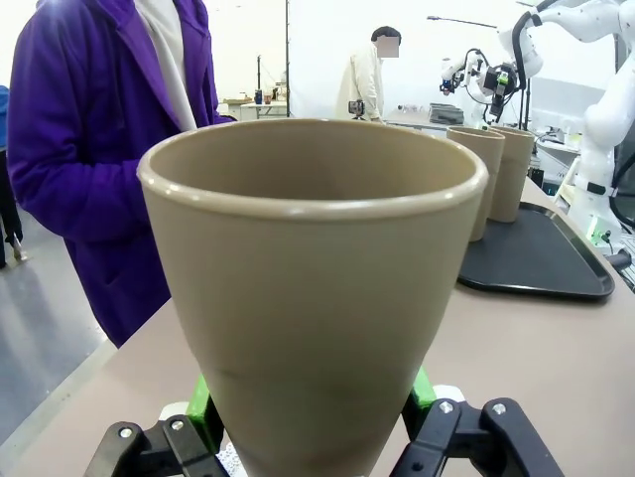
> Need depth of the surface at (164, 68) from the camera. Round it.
It's about 48cm away.
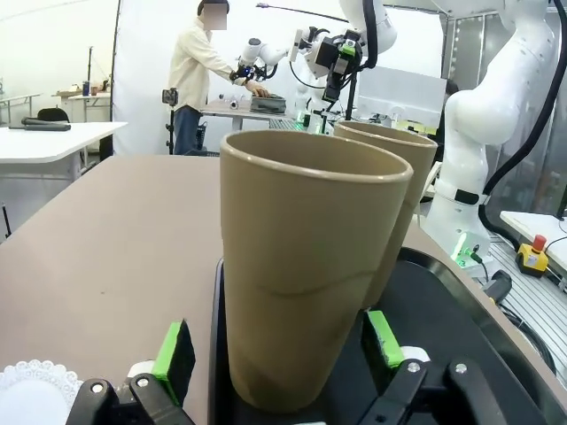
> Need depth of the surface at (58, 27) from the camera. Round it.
It's about 292cm away.
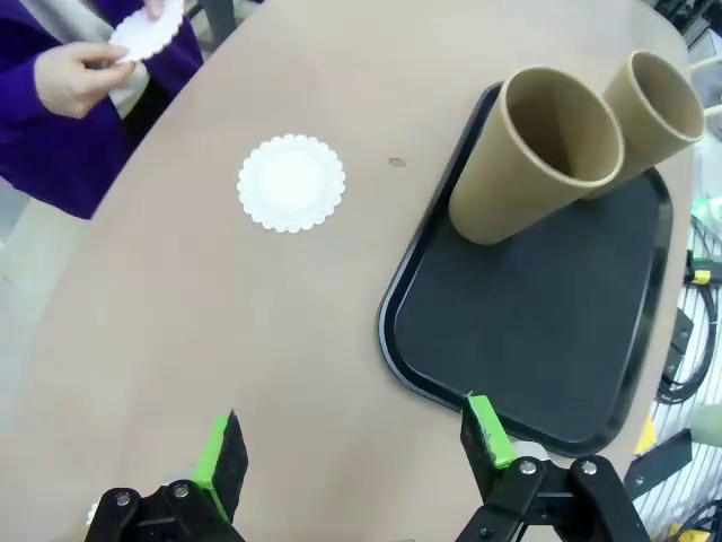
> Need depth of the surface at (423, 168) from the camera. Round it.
It's about 37cm away.
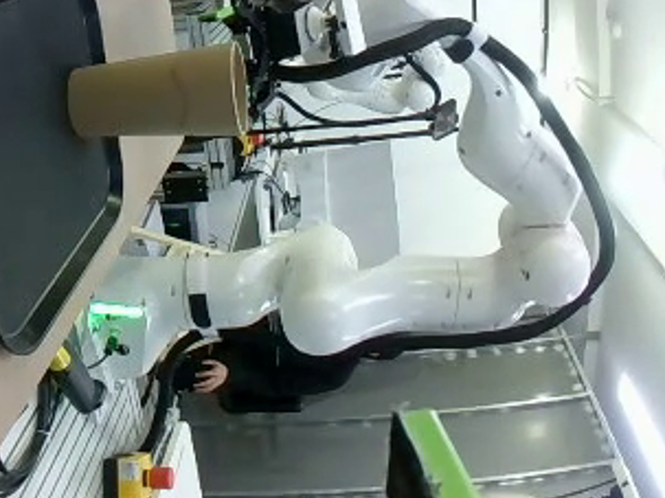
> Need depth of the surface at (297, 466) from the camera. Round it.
It's about 391cm away.
